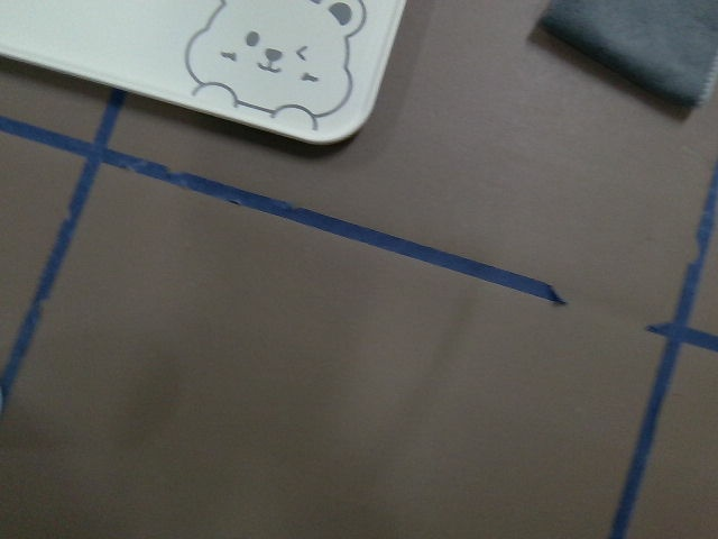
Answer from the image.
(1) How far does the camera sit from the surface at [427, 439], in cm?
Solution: 32.5
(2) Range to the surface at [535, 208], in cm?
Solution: 33.8
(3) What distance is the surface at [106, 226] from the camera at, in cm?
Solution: 33.7
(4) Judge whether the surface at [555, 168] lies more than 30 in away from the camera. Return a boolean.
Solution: False
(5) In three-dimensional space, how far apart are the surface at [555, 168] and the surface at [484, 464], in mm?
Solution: 195
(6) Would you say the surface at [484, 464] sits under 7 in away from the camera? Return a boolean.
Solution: False
